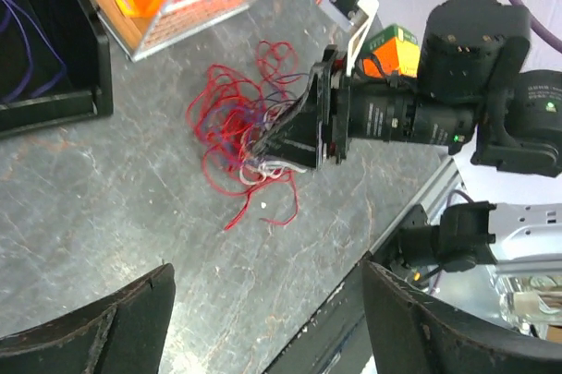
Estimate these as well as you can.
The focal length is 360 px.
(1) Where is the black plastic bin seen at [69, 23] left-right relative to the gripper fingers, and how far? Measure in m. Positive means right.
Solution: -0.15
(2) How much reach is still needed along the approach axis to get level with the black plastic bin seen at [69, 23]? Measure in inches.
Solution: 8
